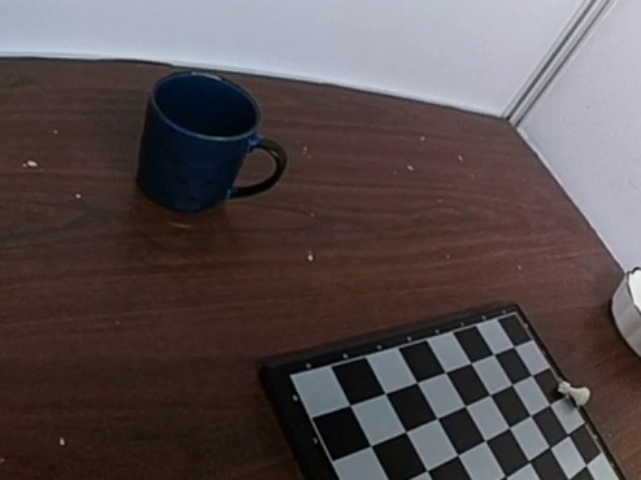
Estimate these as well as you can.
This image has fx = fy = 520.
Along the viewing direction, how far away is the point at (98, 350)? 31.2 centimetres
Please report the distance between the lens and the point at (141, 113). 48.7 centimetres
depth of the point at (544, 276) 57.6 centimetres
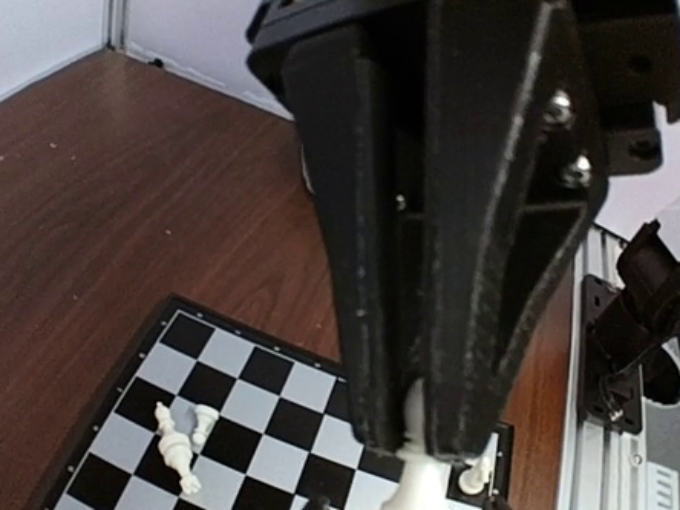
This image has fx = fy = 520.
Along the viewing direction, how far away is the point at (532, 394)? 41.2 centimetres
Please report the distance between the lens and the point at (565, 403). 41.3 centimetres
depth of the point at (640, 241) 38.5 centimetres
